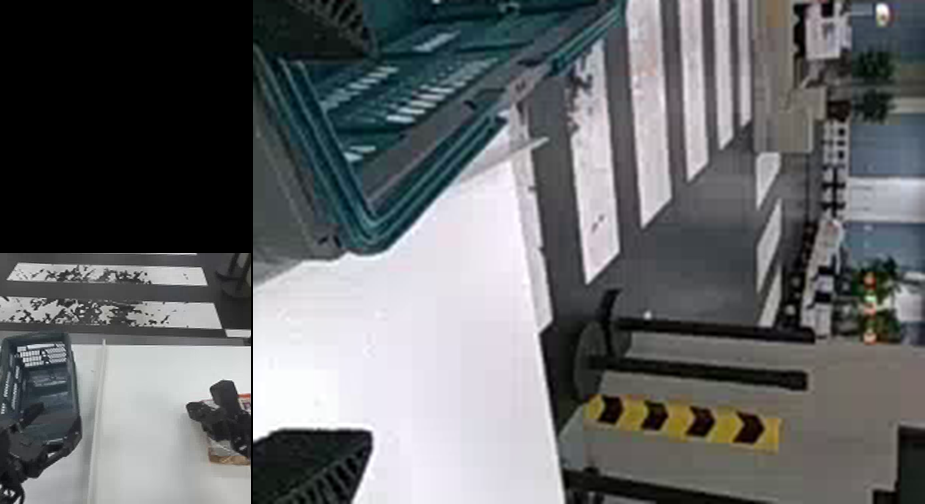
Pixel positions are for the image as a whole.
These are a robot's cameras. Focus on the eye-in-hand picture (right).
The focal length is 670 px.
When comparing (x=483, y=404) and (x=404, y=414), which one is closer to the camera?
(x=404, y=414)

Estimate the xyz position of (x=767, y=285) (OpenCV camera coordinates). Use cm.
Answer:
(218.8, 41.0, 802.0)

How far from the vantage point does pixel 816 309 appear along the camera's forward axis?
9642mm

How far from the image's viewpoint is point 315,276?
0.412 m

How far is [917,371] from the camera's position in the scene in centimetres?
276.8

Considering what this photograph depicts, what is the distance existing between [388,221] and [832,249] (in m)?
12.869

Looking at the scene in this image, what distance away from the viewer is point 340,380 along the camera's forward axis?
0.439 meters

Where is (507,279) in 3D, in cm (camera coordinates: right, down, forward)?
(-7.5, 2.6, 62.5)

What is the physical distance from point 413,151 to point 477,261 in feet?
1.054

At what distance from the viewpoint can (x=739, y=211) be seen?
597.9 cm

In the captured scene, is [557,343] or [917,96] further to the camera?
[917,96]

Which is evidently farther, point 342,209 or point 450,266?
point 450,266

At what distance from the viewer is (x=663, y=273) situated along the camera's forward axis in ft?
12.394

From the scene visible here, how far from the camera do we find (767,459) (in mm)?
2519

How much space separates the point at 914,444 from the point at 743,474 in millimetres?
1061

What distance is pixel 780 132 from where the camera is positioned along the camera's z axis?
21.505 feet

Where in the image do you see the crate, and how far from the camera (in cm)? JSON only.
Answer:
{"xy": [416, 172], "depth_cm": 24.9}

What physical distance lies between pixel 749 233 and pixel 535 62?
6.394m
